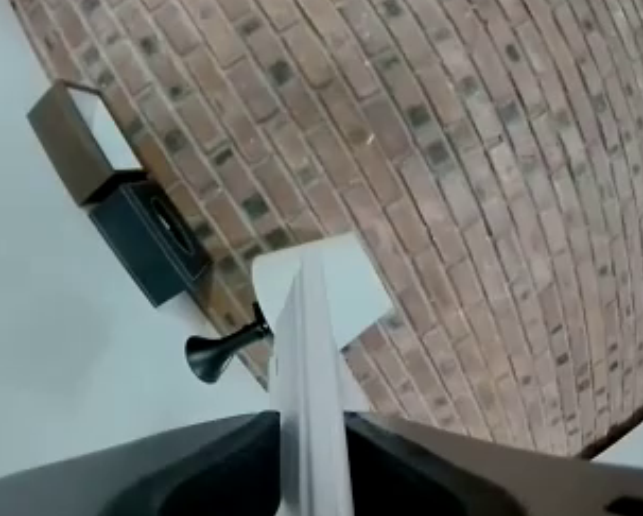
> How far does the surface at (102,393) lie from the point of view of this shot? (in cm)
Depth: 33.8 cm.
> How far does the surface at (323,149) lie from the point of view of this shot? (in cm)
Depth: 57.0 cm.
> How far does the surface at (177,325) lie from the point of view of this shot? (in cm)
Depth: 55.7 cm.
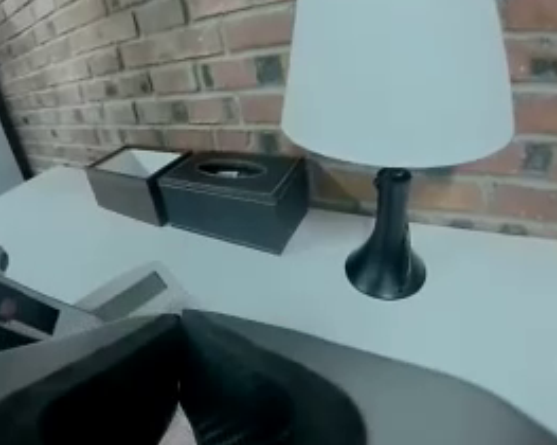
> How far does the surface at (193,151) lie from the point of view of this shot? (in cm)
Depth: 57.9 cm.
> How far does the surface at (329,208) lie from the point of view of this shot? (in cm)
Depth: 53.0 cm.
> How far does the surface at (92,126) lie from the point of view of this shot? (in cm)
Depth: 67.0 cm.
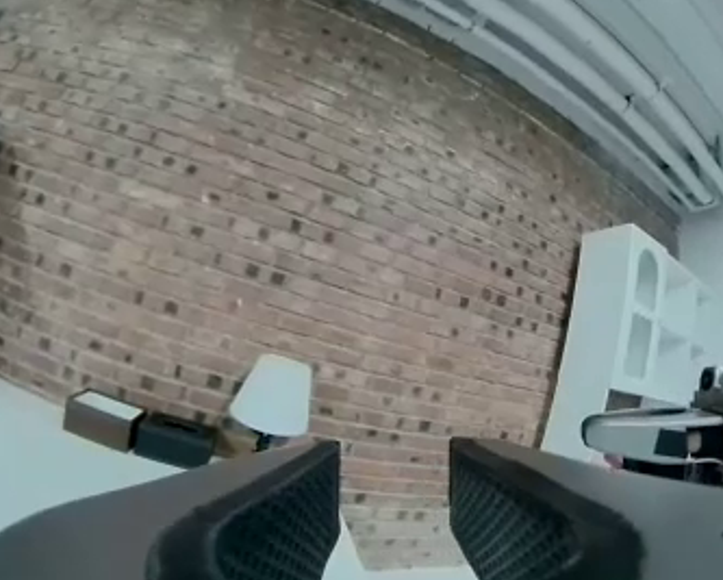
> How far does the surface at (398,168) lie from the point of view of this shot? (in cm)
Depth: 111.5 cm.
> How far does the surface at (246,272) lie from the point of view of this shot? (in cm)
Depth: 97.1 cm.
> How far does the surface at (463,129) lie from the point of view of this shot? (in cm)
Depth: 119.9 cm.
